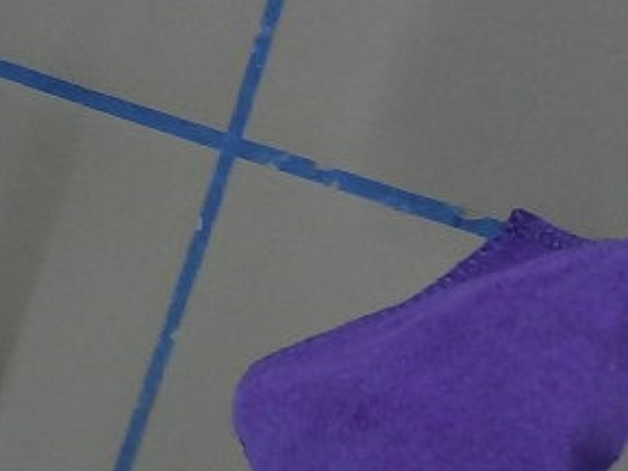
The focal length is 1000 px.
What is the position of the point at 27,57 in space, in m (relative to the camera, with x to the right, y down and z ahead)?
(-0.165, -0.102, 0.581)

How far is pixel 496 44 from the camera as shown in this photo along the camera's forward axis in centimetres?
47.2

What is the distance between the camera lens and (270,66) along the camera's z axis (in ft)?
1.700

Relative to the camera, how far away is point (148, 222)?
1.764ft

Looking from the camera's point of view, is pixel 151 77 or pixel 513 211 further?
pixel 151 77

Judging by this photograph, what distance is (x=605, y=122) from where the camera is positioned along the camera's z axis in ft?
1.472

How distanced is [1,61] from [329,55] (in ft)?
0.678

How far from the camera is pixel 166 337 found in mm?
526

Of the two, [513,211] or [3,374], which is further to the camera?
[3,374]

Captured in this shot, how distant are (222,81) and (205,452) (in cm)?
19.2

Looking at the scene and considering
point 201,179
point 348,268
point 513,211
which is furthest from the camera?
point 201,179

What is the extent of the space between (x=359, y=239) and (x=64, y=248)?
17.4 cm

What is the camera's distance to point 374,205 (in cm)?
48.8

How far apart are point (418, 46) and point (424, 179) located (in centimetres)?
6.5

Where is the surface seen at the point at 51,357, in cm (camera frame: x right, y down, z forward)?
(-14.4, 6.7, 55.3)

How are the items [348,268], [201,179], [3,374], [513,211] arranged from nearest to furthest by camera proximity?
[513,211] < [348,268] < [201,179] < [3,374]

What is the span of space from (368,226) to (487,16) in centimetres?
11.5

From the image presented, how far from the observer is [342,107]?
0.500m

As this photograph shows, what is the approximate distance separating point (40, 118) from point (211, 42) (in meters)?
0.114

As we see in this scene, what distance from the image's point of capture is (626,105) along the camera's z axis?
1.463 feet

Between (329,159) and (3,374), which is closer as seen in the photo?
(329,159)

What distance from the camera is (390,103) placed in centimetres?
49.1

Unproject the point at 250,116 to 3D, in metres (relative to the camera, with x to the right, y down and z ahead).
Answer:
(-0.032, -0.062, 0.520)
